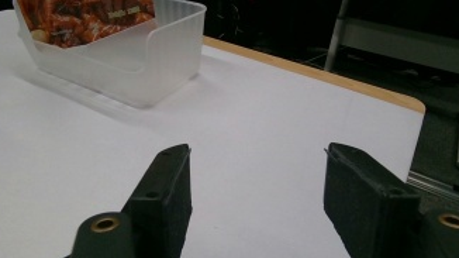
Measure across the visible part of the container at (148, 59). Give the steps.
Actual size ≈ 23.4 cm
Edges: (31, 56), (200, 47)
Apparent size = √((200 - 31)² + (56 - 47)²) = 169 px
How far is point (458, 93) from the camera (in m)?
1.820
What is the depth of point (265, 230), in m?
0.248
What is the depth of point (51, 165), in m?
0.293
